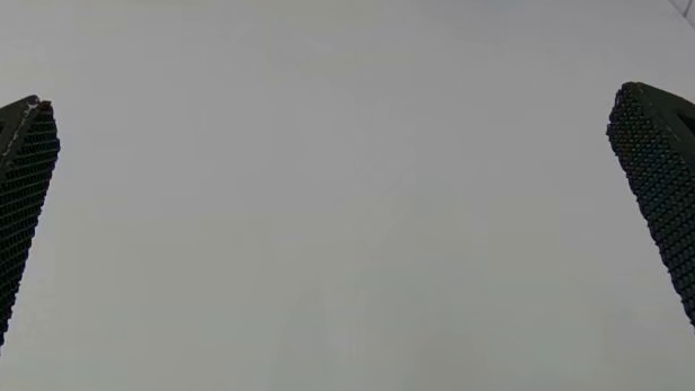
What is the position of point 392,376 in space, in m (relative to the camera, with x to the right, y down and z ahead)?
(0.014, 0.061, 0.254)

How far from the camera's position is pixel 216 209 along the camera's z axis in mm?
306

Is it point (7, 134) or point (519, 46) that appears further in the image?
point (519, 46)

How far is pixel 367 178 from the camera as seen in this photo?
0.33 meters

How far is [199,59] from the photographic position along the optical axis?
39.0 centimetres

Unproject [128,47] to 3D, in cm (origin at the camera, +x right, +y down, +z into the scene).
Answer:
(-12.1, -8.2, 39.2)

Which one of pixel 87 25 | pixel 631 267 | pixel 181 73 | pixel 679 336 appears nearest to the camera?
pixel 679 336

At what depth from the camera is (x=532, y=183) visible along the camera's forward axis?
1.102 ft

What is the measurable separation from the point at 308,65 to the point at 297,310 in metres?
0.17

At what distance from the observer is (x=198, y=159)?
1.079ft

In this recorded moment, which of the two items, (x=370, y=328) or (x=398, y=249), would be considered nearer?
(x=370, y=328)

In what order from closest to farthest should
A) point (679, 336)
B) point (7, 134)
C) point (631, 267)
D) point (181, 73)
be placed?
point (7, 134) → point (679, 336) → point (631, 267) → point (181, 73)

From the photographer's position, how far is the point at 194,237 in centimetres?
29.3

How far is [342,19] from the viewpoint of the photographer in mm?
434

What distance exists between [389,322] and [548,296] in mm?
63

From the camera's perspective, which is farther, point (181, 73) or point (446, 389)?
point (181, 73)

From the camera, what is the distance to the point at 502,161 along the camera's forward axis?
0.35 m

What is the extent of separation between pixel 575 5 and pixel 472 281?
25.5 cm

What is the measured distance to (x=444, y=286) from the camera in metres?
0.29

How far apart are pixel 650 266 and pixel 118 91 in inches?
10.01

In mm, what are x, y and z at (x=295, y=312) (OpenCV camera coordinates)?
(-20, 42, 270)

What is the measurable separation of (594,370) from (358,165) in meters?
0.13

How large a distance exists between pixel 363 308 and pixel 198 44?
0.20 m
